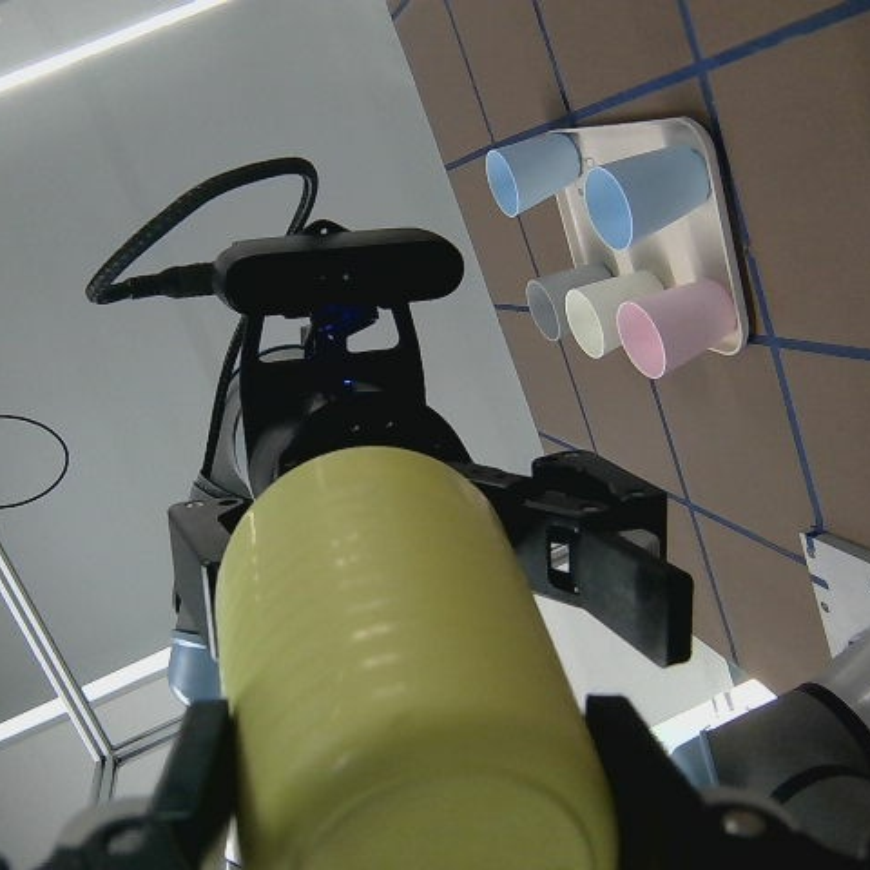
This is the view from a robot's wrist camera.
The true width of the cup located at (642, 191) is sixty-five millimetres.
